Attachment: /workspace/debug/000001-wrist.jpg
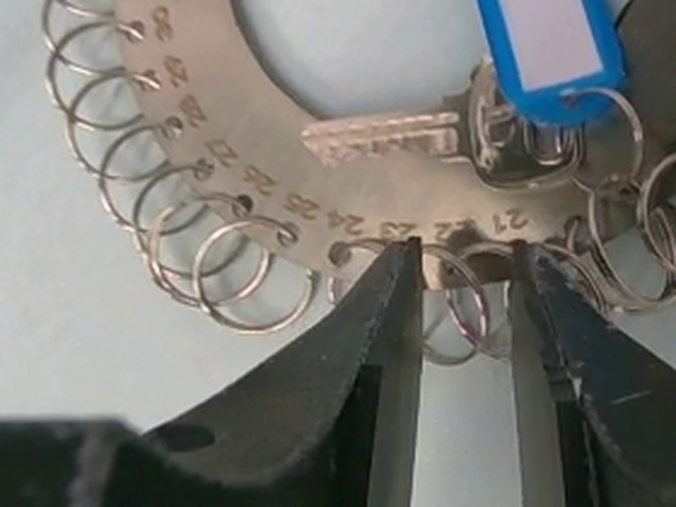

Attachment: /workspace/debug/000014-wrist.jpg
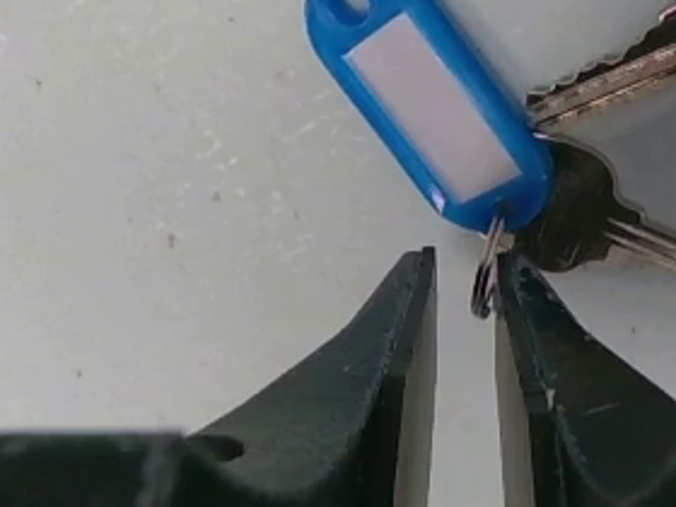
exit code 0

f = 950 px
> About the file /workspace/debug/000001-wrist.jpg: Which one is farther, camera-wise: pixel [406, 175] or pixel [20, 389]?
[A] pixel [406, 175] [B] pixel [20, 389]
B
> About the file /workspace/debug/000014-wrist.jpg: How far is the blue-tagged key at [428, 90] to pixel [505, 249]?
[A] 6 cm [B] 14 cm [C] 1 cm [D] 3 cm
D
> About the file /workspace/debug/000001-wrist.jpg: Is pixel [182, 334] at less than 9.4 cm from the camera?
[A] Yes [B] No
B
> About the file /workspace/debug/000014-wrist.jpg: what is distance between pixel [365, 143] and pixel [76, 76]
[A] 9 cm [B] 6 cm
B
